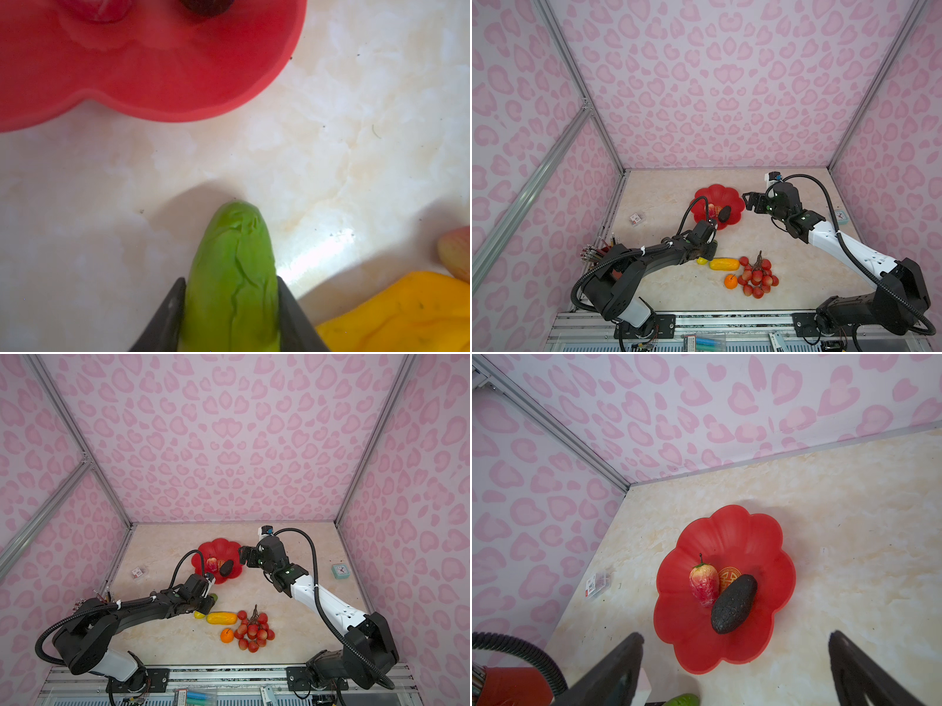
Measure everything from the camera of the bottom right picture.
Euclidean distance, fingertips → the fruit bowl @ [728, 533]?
29.9 cm
